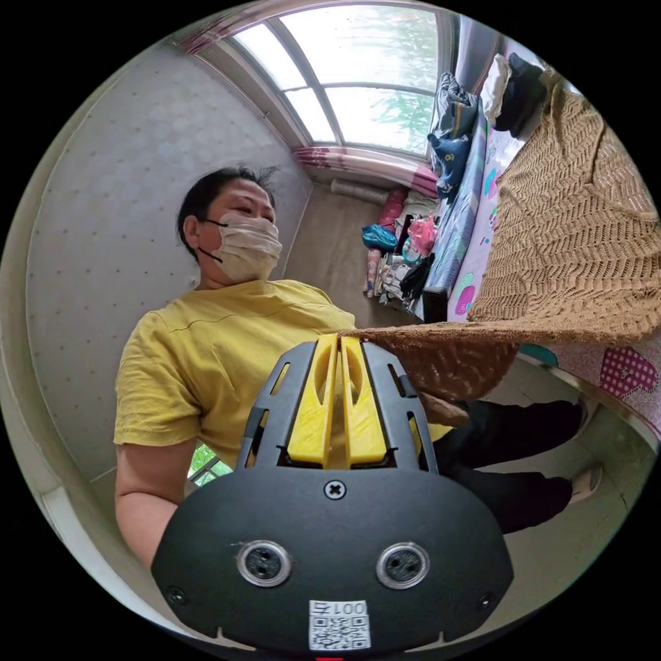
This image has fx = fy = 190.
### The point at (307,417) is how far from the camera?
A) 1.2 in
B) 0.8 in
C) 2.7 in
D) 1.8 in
C

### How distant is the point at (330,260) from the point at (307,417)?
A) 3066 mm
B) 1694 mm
A

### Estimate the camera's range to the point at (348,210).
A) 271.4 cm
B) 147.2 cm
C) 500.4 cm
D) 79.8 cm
A

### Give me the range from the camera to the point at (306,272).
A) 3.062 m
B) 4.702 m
A

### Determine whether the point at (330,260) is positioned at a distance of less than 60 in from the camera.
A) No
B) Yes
A

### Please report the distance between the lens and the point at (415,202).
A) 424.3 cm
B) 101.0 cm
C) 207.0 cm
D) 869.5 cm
C

